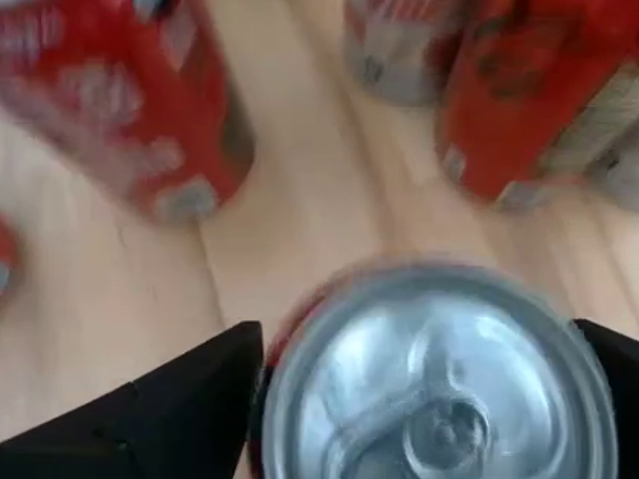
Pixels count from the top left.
Between the surface at 411,58 and the surface at 391,478, what's closest to the camera?

The surface at 391,478.

quick check: the surface at 110,427 or the surface at 476,240 closer to cam?

The surface at 110,427.

Who is nearer to the camera, the surface at 253,14 or the surface at 124,11?

The surface at 124,11.

what is distance of the surface at 511,199 to the camera

7.6 inches.

